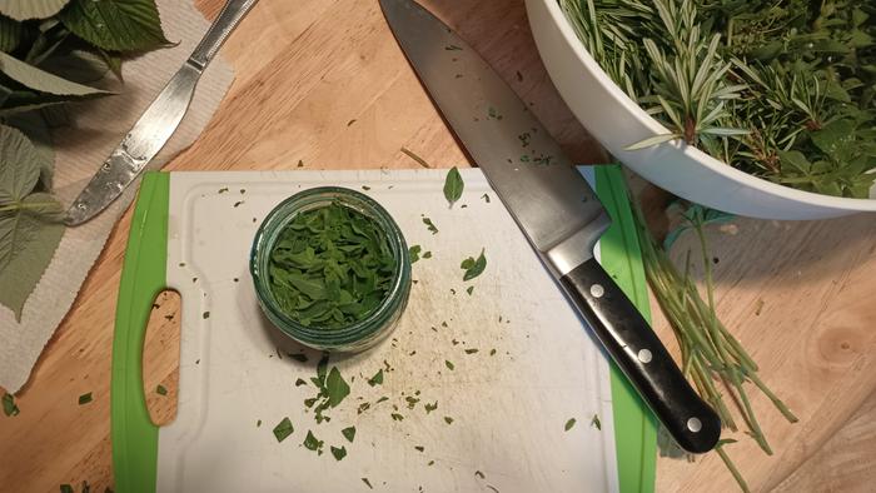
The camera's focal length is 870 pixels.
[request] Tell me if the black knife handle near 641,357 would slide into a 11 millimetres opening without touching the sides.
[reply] No.
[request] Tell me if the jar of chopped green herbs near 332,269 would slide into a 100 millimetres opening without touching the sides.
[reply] Yes.
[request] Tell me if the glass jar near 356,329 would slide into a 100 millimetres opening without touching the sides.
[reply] Yes.
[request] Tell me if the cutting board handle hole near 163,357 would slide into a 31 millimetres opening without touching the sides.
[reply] Yes.
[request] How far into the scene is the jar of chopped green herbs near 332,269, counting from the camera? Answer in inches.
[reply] ~16.8 inches.
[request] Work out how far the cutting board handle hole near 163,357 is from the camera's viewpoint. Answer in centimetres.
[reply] ~45.7 centimetres.
